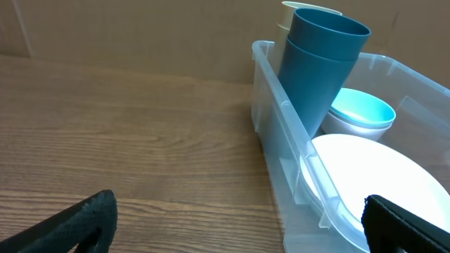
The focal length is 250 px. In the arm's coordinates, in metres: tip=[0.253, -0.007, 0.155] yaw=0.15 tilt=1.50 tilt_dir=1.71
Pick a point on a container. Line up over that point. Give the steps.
Container: pixel (438, 133)
Spot straight below the gripper: below the image
Offset right in the image ≈ 0.309 m
Offset up in the image ≈ 0.244 m
Image right, in the arm's axes = (cos(yaw), sin(yaw)) = (cos(0.15), sin(0.15)) = (0.989, 0.149)
Image up, in the arm's axes = (-sin(yaw), cos(yaw)) = (-0.149, 0.989)
Move = offset right × image right + offset up × image up = 0.309 × (0.989, 0.149) + 0.244 × (-0.149, 0.989) = (0.269, 0.287) m
Target = tip + move = (0.253, -0.007) + (0.269, 0.287) = (0.522, 0.280) m
Distance to move = √(0.269² + 0.287²) = 0.393 m
Lined up to begin with (within 0.02 m)? 0.393 ≥ 0.02, so no
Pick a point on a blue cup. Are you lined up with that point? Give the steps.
Blue cup: pixel (331, 35)
Spot straight below the gripper: below the image
Offset right in the image ≈ 0.087 m
Offset up in the image ≈ 0.196 m
Image right, in the arm's axes = (cos(yaw), sin(yaw)) = (cos(0.15), sin(0.15)) = (0.989, 0.149)
Image up, in the arm's axes = (-sin(yaw), cos(yaw)) = (-0.149, 0.989)
Move = offset right × image right + offset up × image up = 0.087 × (0.989, 0.149) + 0.196 × (-0.149, 0.989) = (0.057, 0.207) m
Target = tip + move = (0.253, -0.007) + (0.057, 0.207) = (0.310, 0.200) m
Distance to move = √(0.057² + 0.207²) = 0.215 m
Lined up (within 0.02 m)? 0.215 ≥ 0.02, so no
